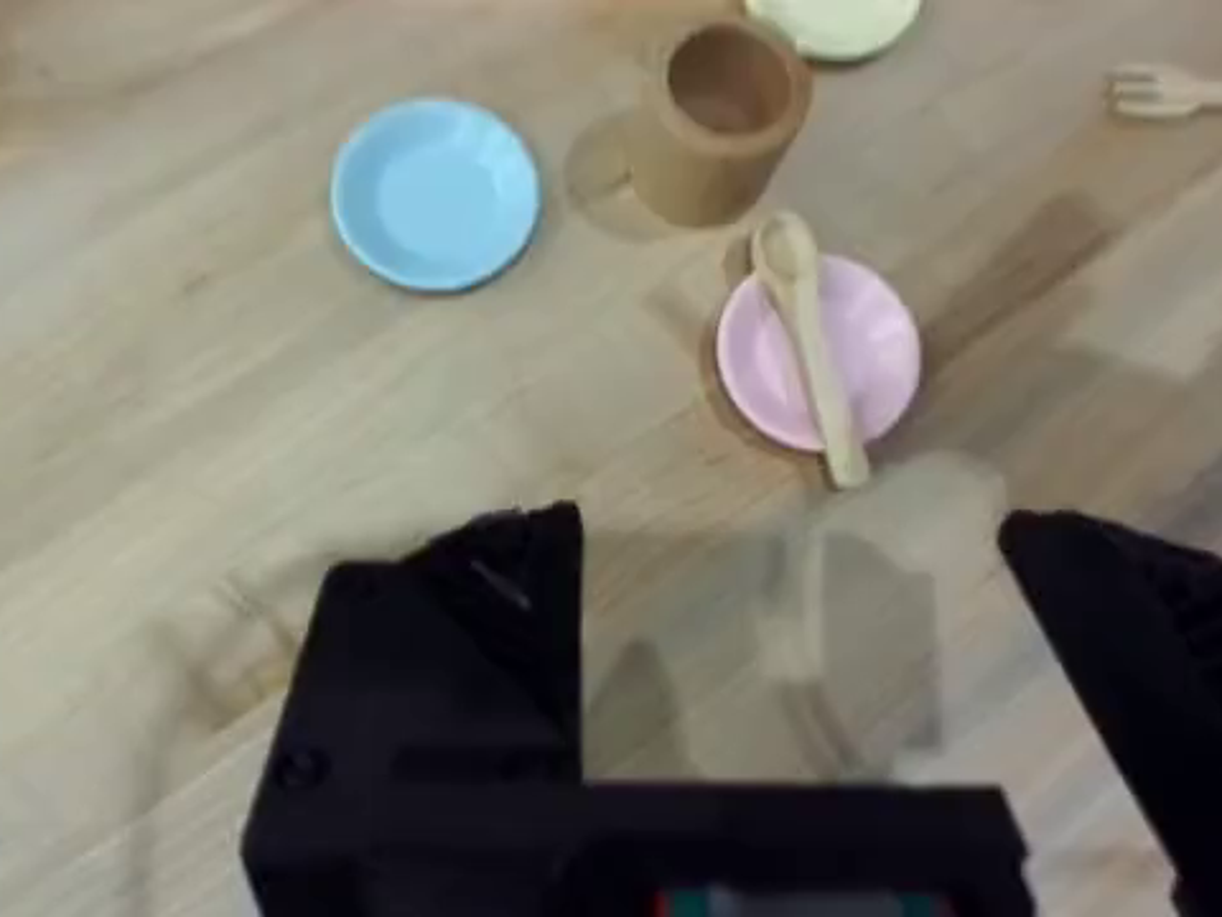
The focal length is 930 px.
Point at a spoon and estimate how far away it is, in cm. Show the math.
Location: (813, 345)
Endpoints: (773, 214), (838, 487)
Apparent size = sqrt((838 - 773)**2 + (487 - 214)**2) = 281 px
True size ~ 10.8 cm
Distance from the camera = focal length * true size / apparent size = 930 * 10.8 / 281 = 35.7 cm
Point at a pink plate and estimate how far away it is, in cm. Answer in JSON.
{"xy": [877, 355], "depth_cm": 36.0}
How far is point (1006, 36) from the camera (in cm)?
40.2
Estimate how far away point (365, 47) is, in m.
0.378
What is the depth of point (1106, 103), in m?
0.399
